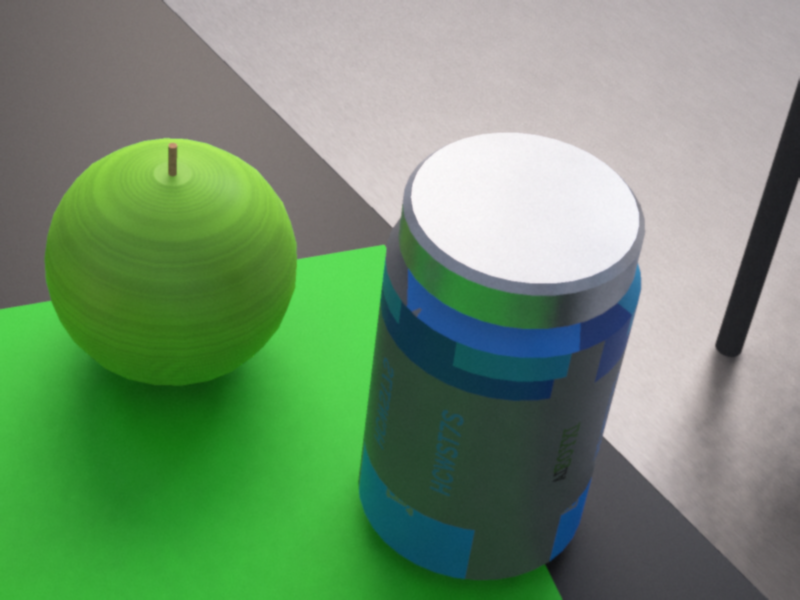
Input: Compared with the spot at column 531, row 591, is the jar at column 497, row 352 farther from the camera? Write 1 for yes and 0 for no.
Output: 0
Input: Depth estimate for the spot at column 435, row 183, please.
Output: Around 42 cm.
Input: Next, the distance between the jar at column 497, row 352 and the spot at column 435, row 183.
Output: Around 4 cm.
